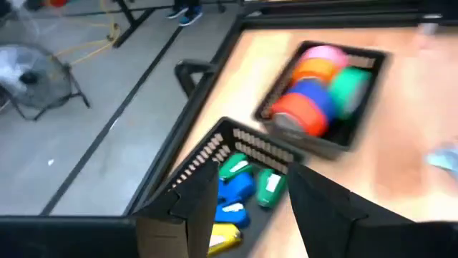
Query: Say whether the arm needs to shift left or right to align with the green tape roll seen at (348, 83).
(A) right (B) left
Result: (A) right
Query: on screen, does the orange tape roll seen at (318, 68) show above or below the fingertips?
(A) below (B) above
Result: (B) above
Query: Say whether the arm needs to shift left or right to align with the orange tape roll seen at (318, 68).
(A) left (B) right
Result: (B) right
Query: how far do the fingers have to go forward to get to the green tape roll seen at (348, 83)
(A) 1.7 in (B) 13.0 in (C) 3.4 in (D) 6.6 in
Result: (D) 6.6 in
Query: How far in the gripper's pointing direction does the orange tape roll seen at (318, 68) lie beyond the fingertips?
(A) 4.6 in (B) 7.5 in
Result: (B) 7.5 in
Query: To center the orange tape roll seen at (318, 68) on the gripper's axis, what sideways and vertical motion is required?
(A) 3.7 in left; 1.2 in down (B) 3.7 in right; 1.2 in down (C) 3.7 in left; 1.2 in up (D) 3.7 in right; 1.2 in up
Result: (D) 3.7 in right; 1.2 in up
